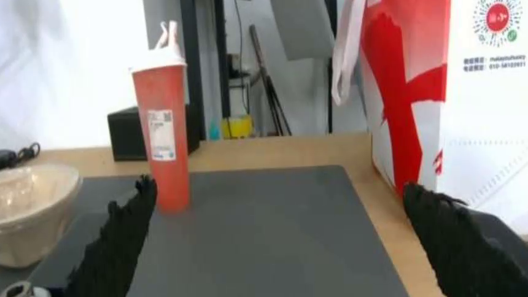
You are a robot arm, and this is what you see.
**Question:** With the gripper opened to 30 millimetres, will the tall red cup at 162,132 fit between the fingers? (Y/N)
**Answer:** N.

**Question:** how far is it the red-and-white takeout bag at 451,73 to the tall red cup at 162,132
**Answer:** 388 millimetres.

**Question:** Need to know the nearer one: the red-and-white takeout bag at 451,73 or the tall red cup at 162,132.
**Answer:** The red-and-white takeout bag.

